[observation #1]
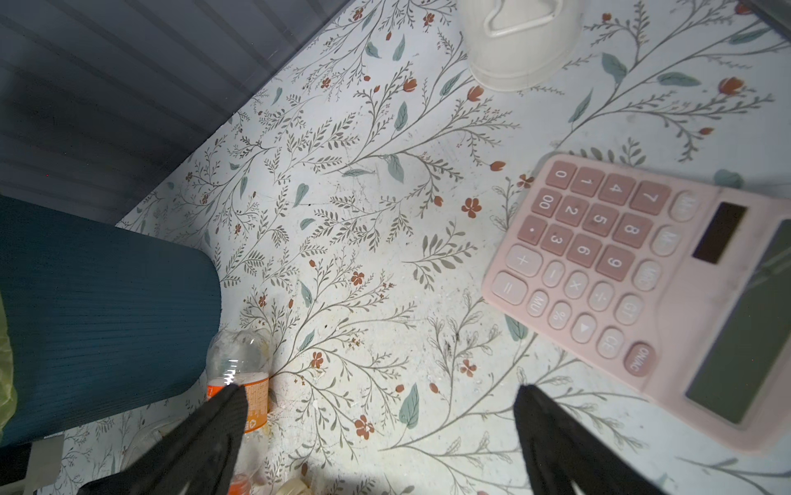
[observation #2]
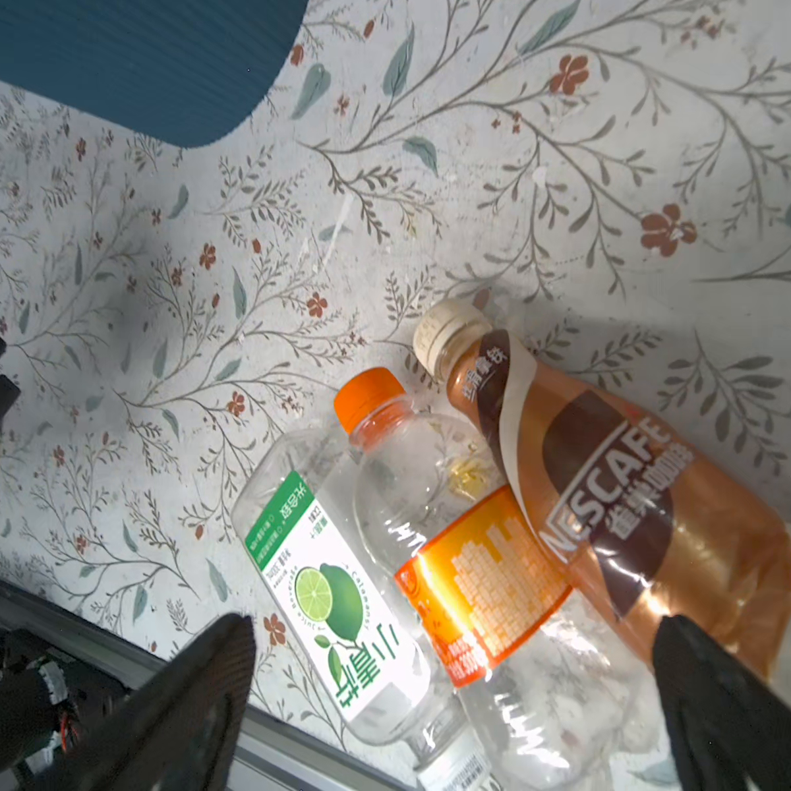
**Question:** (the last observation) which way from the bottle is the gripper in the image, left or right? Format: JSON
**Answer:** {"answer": "left"}

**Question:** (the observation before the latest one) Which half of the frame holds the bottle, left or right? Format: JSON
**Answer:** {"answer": "left"}

